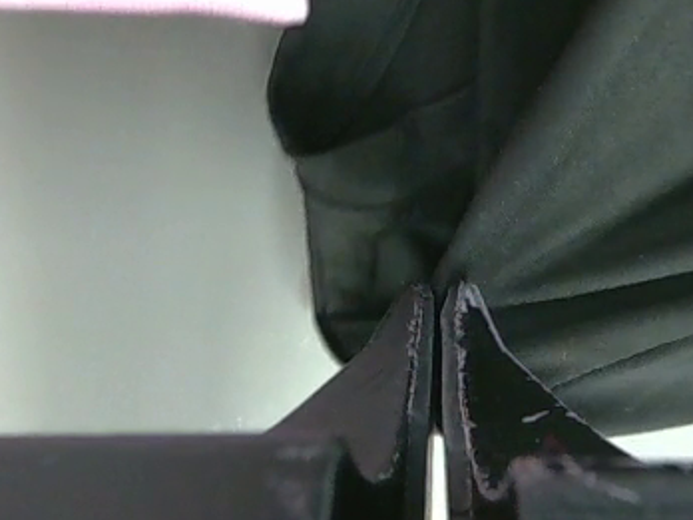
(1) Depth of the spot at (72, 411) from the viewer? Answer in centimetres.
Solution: around 22.9 centimetres
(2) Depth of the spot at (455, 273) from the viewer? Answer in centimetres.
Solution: around 17.5 centimetres
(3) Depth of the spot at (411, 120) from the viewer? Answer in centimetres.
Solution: around 17.2 centimetres
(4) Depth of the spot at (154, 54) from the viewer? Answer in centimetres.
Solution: around 16.8 centimetres
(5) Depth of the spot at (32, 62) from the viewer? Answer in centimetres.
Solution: around 16.8 centimetres
